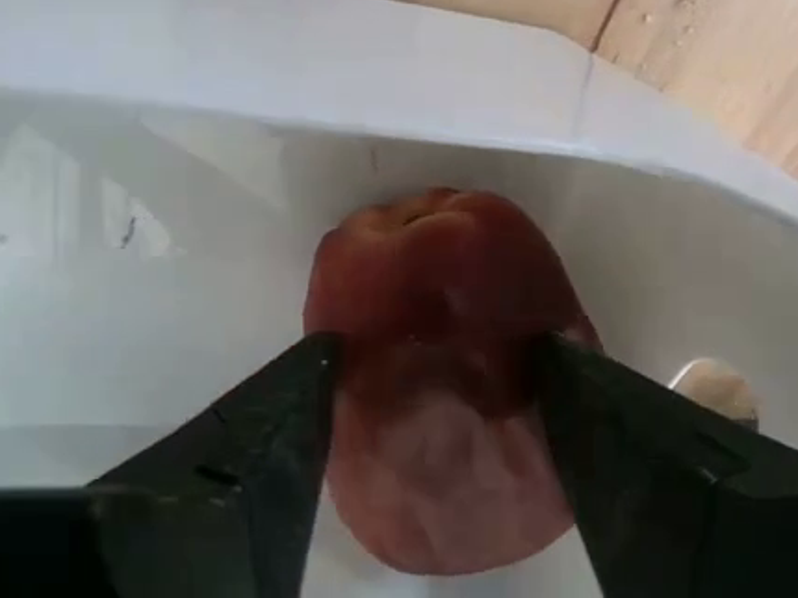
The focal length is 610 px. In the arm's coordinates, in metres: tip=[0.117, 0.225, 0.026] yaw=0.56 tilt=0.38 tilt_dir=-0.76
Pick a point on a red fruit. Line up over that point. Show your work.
Red fruit: pixel (442, 376)
Going straight down, the gripper lands at: (448, 365)
Offset right in the image ~ -0.003 m
Offset up in the image ~ 0.005 m
Image right, in the arm's axes = (cos(yaw), sin(yaw)) = (cos(0.56), sin(0.56)) = (0.847, 0.531)
Image up, in the arm's axes = (-sin(yaw), cos(yaw)) = (-0.531, 0.847)
Move = offset right * image right + offset up * image up = -0.003 * (0.847, 0.531) + 0.005 * (-0.531, 0.847) = (-0.005, 0.003) m
New position = tip + move = (0.117, 0.225) + (-0.005, 0.003) = (0.112, 0.228) m
Distance to move = sqrt((-0.005)**2 + 0.003**2) = 0.006 m
Lined up before moving (within 0.02 m)? 0.006 < 0.02, so yes
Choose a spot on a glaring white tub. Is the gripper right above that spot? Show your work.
Glaring white tub: pixel (82, 153)
Going straight down, the gripper lands at: (448, 365)
Offset right in the image ~ -0.065 m
Offset up in the image ~ 0.029 m
Image right, in the arm's axes = (cos(yaw), sin(yaw)) = (cos(0.56), sin(0.56)) = (0.847, 0.531)
Image up, in the arm's axes = (-sin(yaw), cos(yaw)) = (-0.531, 0.847)
Move = offset right * image right + offset up * image up = -0.065 * (0.847, 0.531) + 0.029 * (-0.531, 0.847) = (-0.070, -0.010) m
New position = tip + move = (0.117, 0.225) + (-0.070, -0.010) = (0.047, 0.215) m
Distance to move = sqrt((-0.070)**2 + (-0.010)**2) = 0.071 m
Lined up (within 0.02 m)? 0.071 >= 0.02, so no
